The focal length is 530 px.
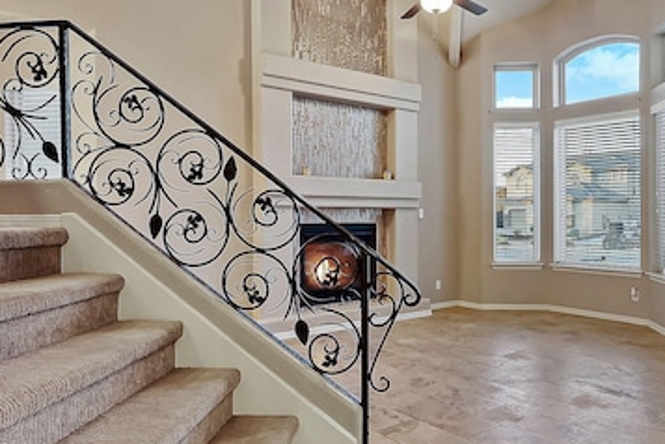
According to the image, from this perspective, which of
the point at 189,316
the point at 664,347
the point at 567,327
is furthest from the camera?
the point at 567,327

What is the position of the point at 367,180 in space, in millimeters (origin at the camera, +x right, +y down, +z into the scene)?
(444, -498, 6183)

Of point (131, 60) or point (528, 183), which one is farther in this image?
point (528, 183)

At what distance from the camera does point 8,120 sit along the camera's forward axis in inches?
193

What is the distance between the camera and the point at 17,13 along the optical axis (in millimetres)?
4559

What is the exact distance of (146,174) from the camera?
5.09 m

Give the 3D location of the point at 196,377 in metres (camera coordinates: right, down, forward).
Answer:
(-0.51, 0.60, 2.13)

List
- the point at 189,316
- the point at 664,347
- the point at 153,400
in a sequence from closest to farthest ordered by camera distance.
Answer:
the point at 153,400 → the point at 189,316 → the point at 664,347

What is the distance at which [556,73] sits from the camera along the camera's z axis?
6426 mm

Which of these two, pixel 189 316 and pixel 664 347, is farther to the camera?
pixel 664 347

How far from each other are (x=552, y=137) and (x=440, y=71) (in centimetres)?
173

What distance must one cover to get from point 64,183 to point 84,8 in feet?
9.92

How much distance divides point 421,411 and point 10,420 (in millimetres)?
2504

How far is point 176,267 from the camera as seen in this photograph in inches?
92.9

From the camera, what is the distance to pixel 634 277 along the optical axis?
18.4 ft

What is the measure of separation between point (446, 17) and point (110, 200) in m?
4.43

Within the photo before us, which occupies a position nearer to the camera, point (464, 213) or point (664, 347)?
point (664, 347)

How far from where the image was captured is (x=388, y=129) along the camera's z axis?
6524 mm

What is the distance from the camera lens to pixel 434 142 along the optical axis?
6936 mm

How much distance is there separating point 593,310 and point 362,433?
485 cm

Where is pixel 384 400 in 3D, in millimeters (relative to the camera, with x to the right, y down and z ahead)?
(367, 1188, 3552)

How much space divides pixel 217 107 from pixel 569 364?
4057 mm

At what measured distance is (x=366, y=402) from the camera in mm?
2304
